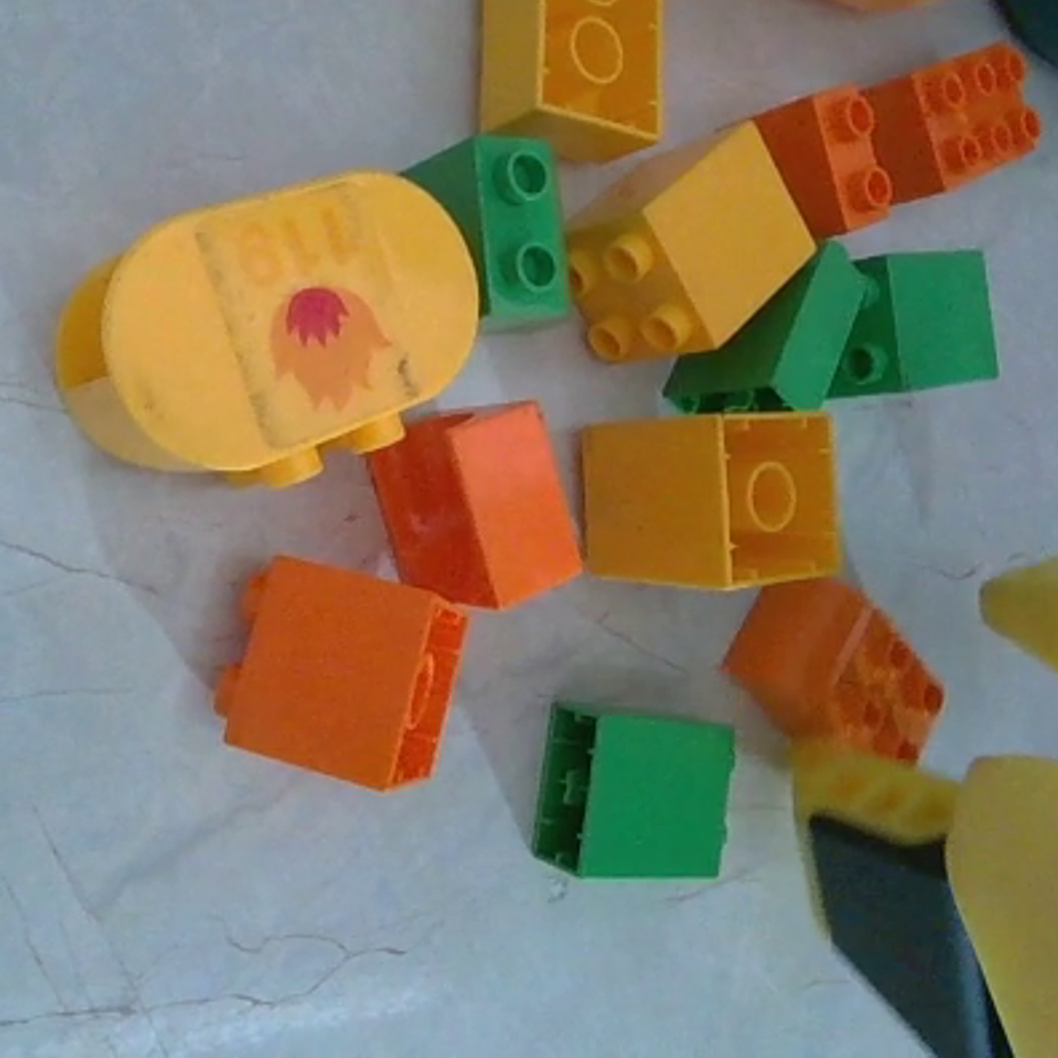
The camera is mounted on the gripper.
Q: How wide does the hand have to open to take the green brick located at 637,789 in cm?
A: 4.2
Q: What's the as-the-crow-flies distance from the green brick located at 637,789 to the orange brick located at 348,671 in cm?
A: 7.6
Q: Along the viewing direction, how far away is the green brick located at 637,789 in cm?
A: 20.7
